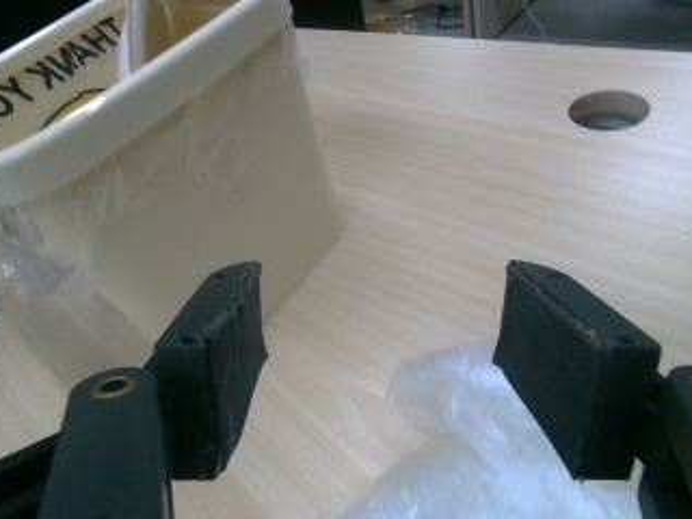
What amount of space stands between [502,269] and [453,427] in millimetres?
94

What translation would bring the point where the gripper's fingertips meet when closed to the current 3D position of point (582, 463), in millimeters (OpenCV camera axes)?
(31, 26, -38)

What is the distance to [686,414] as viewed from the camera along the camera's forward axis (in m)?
0.060

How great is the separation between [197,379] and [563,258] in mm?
235

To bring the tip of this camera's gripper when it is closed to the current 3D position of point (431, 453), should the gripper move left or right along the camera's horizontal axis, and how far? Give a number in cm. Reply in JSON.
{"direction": "right", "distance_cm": 3.0}

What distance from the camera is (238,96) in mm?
204

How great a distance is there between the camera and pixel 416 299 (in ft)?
0.858

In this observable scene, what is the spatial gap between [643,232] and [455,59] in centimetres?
24.6

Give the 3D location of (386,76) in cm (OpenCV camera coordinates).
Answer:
(3.7, -17.0, 43.7)

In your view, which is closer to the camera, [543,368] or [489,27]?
[543,368]

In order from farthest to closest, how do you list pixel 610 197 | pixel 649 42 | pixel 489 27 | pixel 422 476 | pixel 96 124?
1. pixel 489 27
2. pixel 649 42
3. pixel 610 197
4. pixel 422 476
5. pixel 96 124

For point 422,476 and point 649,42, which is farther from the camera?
point 649,42

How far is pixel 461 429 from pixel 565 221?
138 mm

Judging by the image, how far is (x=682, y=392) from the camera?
0.064 metres

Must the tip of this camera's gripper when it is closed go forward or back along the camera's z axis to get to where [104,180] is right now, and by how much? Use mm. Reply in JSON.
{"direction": "forward", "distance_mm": 61}

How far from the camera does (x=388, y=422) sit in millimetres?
220

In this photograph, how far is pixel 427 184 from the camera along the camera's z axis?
1.059 feet

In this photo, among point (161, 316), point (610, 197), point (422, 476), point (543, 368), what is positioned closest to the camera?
point (543, 368)

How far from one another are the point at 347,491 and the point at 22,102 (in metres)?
0.278

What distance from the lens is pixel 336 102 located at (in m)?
0.427

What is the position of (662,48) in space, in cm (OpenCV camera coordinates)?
(99.1, -66.0, 147.4)

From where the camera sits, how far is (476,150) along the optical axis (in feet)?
1.096

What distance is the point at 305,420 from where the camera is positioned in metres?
0.230

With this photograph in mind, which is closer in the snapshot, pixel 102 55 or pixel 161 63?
pixel 161 63

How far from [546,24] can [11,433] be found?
1989mm

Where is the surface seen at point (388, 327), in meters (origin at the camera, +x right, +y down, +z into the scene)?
(0.023, 0.037, 0.254)

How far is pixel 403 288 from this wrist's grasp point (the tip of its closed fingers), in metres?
0.159
